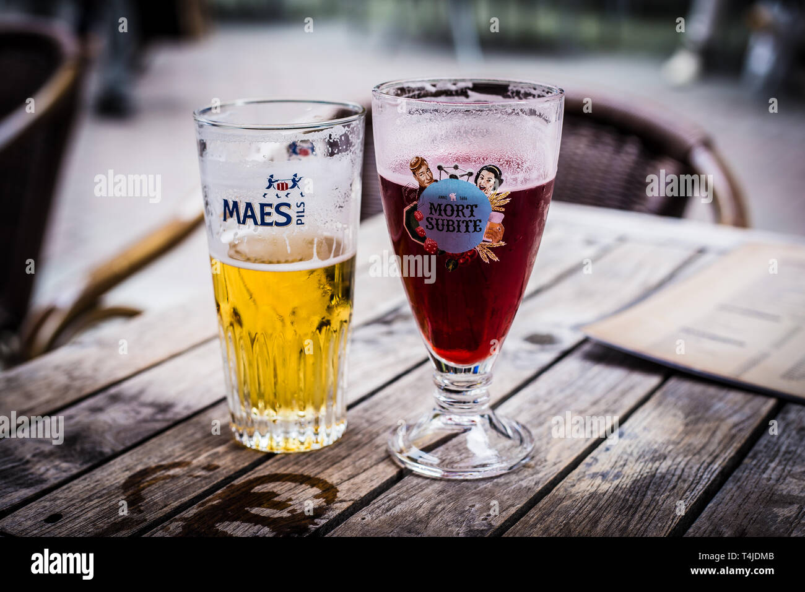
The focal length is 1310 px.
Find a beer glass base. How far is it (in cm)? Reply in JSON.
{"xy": [461, 444], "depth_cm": 57.5}
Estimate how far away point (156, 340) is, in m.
0.69
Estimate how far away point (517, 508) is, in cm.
53.2
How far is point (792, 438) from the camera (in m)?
0.58
